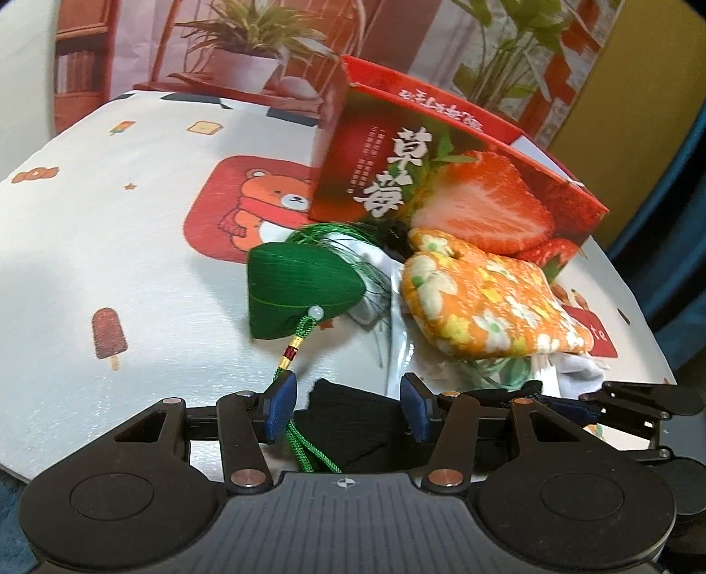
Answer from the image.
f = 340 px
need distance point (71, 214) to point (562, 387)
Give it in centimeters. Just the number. 46.0
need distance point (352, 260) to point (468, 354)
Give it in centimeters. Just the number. 9.8
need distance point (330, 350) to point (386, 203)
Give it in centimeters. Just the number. 14.8
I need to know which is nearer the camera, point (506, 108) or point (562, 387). point (562, 387)
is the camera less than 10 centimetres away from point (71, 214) No.
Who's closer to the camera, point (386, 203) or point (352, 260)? point (352, 260)
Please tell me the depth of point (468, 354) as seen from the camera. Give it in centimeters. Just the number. 17.9
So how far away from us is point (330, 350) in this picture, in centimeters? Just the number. 20.4
